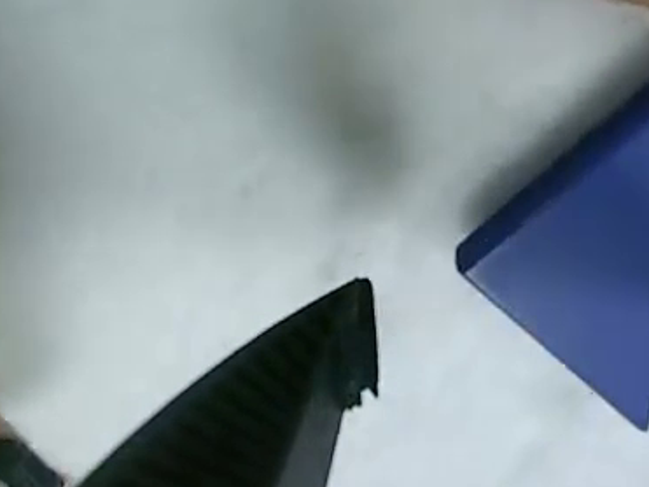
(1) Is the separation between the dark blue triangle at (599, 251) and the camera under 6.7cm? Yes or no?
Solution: No.
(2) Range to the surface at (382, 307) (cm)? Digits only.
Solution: 14.4
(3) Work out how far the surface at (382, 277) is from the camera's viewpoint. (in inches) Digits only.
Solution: 5.5
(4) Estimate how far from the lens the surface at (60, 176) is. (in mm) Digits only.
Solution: 138
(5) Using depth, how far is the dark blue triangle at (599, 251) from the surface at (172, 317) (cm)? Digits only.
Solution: 7.8
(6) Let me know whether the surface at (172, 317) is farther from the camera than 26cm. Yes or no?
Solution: No.
